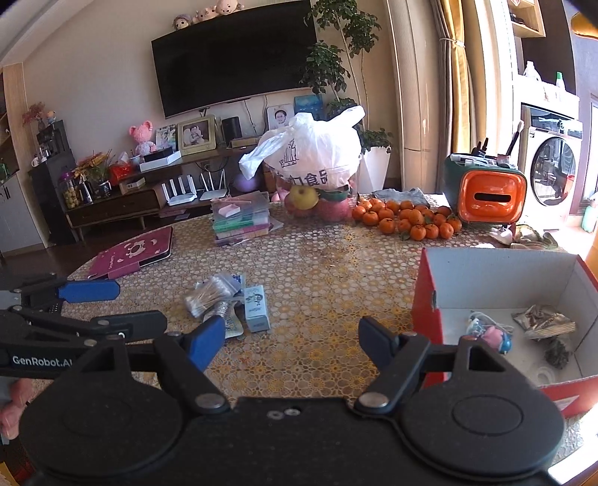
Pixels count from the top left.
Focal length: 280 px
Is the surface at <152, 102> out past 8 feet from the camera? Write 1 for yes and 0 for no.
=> 0
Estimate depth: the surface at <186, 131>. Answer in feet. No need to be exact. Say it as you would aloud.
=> Six feet
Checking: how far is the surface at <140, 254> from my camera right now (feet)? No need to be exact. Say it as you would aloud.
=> Two feet
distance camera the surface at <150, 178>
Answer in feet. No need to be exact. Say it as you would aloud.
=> Six feet
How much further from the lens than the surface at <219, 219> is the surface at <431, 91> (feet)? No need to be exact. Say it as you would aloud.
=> Two feet
